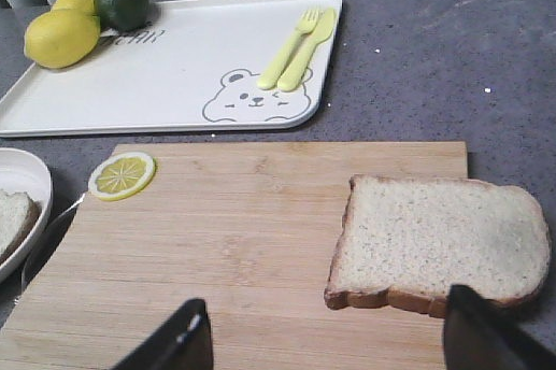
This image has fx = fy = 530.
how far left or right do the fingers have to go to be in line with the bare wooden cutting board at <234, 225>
Left: 73 mm
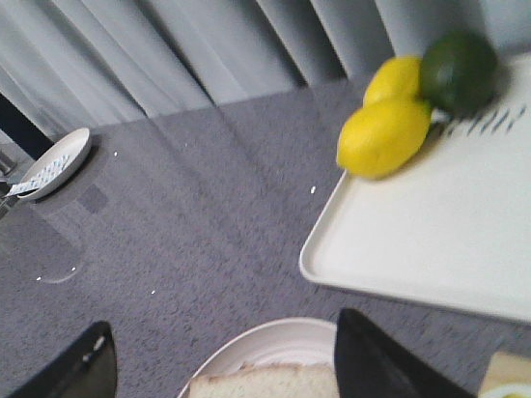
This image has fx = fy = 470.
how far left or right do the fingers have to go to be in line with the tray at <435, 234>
Right: 172 mm
